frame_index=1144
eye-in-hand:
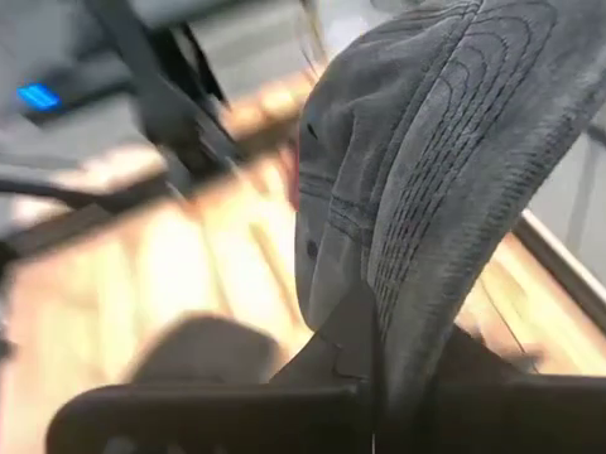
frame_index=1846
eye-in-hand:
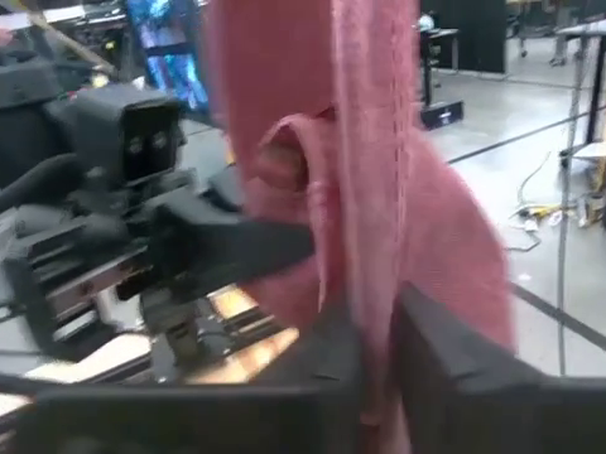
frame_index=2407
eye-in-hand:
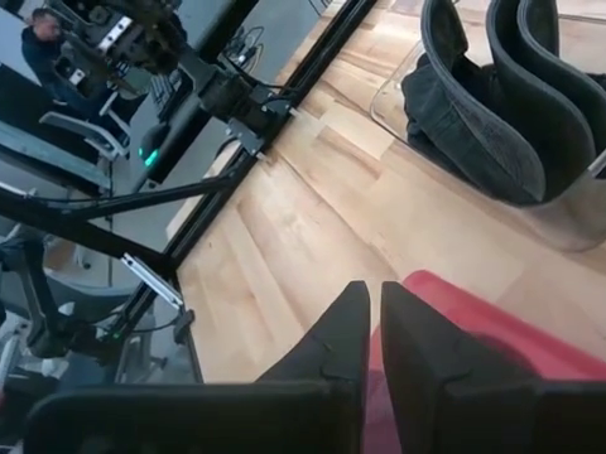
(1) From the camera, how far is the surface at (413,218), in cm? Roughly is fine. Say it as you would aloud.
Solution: forty-eight centimetres
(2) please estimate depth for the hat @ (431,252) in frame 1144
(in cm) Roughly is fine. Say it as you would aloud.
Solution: eight centimetres
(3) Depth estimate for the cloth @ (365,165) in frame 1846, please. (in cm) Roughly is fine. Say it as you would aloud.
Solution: nine centimetres
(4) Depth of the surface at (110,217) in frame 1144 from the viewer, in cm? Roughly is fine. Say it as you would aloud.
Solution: seventy-four centimetres
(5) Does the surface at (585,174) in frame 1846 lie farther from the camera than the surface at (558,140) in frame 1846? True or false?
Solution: false
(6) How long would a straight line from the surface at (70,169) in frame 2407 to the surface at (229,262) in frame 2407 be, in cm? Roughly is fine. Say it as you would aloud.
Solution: four hundred sixty-one centimetres
